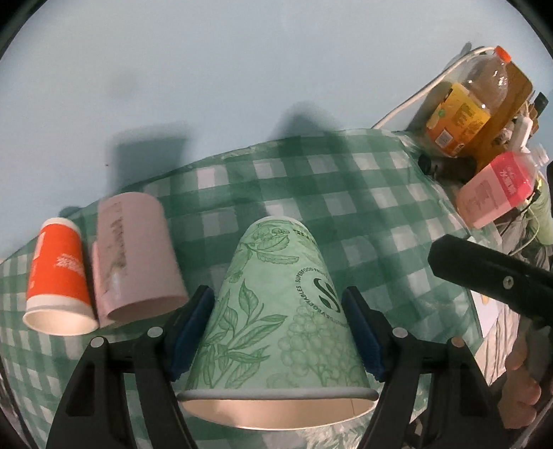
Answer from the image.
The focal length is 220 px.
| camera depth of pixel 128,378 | 5.5 inches |
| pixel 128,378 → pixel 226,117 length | 11.6 inches |
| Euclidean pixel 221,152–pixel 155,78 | 5.1 inches |
